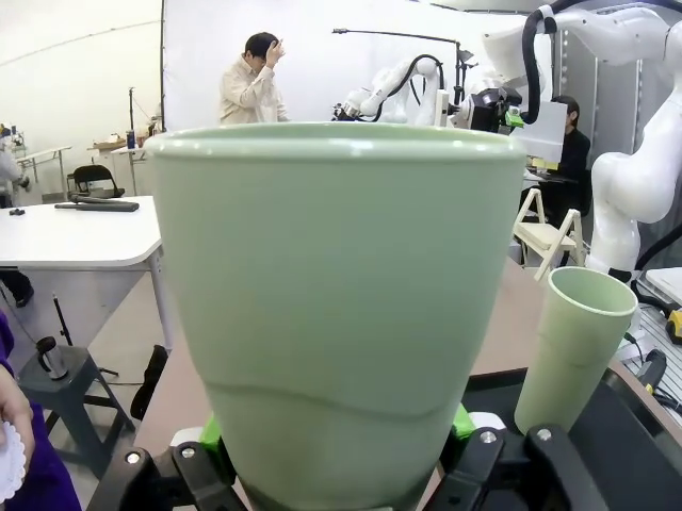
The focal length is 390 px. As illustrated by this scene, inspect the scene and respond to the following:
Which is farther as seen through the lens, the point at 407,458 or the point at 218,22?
the point at 218,22

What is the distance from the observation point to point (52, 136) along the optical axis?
379.7 centimetres

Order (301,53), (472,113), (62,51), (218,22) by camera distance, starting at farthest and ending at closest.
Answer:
(62,51) → (301,53) → (218,22) → (472,113)

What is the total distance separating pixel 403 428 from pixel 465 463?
0.93 inches

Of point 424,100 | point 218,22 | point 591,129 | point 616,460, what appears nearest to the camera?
point 616,460

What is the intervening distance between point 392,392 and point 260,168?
0.159 ft

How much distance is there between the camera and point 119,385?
1.56 meters

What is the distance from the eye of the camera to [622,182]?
1.810 feet

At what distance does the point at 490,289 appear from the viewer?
0.07 meters

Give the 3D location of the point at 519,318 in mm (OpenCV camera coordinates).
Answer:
(267, 86, 526)

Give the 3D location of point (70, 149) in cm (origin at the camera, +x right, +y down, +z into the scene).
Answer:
(-340.8, -141.5, 392.6)

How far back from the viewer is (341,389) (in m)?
0.07

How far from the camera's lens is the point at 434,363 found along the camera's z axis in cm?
7.2

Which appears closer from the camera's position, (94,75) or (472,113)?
(472,113)

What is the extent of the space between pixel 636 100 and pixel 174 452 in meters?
3.83

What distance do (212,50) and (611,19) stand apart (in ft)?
9.21

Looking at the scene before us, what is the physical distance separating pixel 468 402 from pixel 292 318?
0.36 metres

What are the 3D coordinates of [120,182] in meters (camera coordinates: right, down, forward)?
(-2.055, -0.738, 3.187)

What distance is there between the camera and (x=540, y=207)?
175.8 cm

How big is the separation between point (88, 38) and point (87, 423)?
189.29 inches

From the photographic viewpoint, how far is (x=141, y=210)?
1084 millimetres

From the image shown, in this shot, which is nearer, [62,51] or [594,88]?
[594,88]

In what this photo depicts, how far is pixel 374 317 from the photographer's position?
63mm
